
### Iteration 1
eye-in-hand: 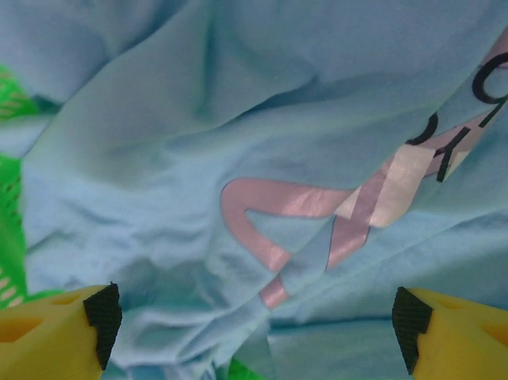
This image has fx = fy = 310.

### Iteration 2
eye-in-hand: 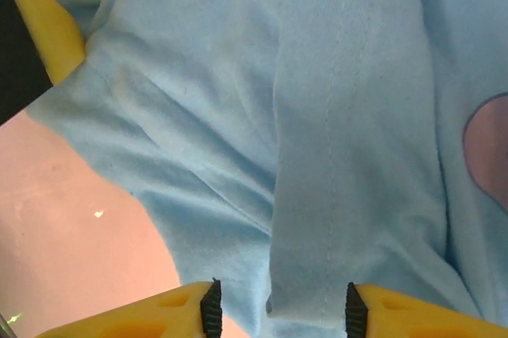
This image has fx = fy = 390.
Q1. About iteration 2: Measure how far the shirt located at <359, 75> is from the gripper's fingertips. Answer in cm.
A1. 6.1 cm

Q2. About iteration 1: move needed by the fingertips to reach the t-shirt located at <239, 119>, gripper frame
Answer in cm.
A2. Left: 0.8 cm, up: 3.8 cm, forward: 7.1 cm

